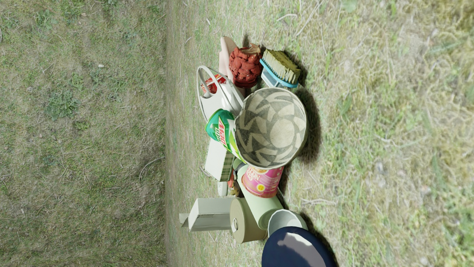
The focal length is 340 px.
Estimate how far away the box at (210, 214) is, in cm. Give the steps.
Edge pixels: (179, 215), (229, 214)
Physical size parallel to the image plane ≈ 18.3 cm
Size in pixels = √((229 - 179)² + (215 - 214)²) = 50 px
Distance = focal length · physical size / size in pixels = 340 · 18.3 / 50 = 124.4 cm
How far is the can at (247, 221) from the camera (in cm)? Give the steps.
Edge pixels: (233, 198), (260, 240)
Physical size parallel to the image plane ≈ 14.4 cm
Size in pixels = √((260 - 233)² + (240 - 198)²) = 50 px
Distance = focal length · physical size / size in pixels = 340 · 14.4 / 50 = 97.9 cm
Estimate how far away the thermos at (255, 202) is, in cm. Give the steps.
Edge pixels: (234, 160), (268, 226)
Physical size parallel to the image plane ≈ 19.9 cm
Size in pixels = √((268 - 234)² + (226 - 160)²) = 74 px
Distance = focal length · physical size / size in pixels = 340 · 19.9 / 74 = 91.4 cm
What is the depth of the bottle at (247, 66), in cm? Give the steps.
Edge pixels: (250, 43), (250, 88)
Physical size parallel to the image plane ≈ 12.3 cm
Size in pixels = 88 - 43 = 45 px
Distance = focal length · physical size / size in pixels = 340 · 12.3 / 45 = 92.9 cm
